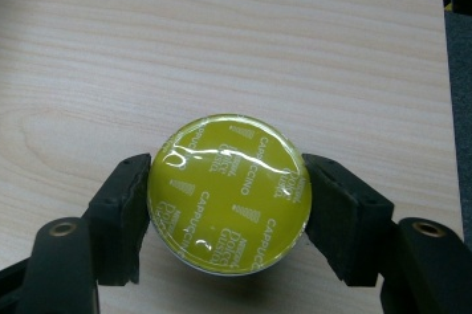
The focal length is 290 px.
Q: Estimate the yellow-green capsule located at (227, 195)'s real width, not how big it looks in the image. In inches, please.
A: The width across the yellow-green capsule located at (227, 195) works out to 1.9 inches.
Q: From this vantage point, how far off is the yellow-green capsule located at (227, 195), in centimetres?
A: The distance between the lens and the yellow-green capsule located at (227, 195) is 8.5 centimetres.
